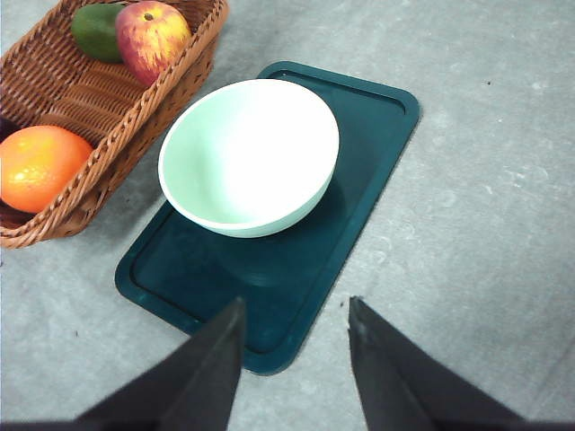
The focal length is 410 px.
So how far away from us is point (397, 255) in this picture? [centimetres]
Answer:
30.3 cm
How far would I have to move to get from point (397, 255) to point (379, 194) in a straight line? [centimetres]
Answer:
5.3 cm
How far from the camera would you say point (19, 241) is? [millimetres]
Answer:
286 mm
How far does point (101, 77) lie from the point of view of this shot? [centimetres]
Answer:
44.6 cm
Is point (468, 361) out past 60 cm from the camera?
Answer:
no
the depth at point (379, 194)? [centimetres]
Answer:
32.5 cm
